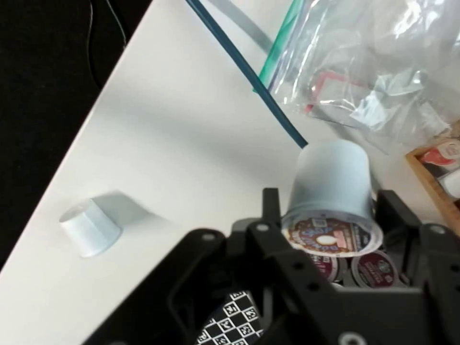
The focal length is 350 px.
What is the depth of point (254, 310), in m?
0.455
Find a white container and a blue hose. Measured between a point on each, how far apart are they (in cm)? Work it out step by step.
White container: at (93, 233), depth ≈ 36.0 cm
Blue hose: at (235, 53), depth ≈ 28.3 cm
Gap in the image plane ≈ 21.9 cm
Depth gap = 36.0 - 28.3 = 7.7 cm
Total distance = sqrt(gap in the image plane^2 + depth gap^2) = sqrt(21.9^2 + 7.7^2) = 23.2 cm
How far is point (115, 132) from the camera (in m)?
0.336
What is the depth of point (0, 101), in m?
1.162
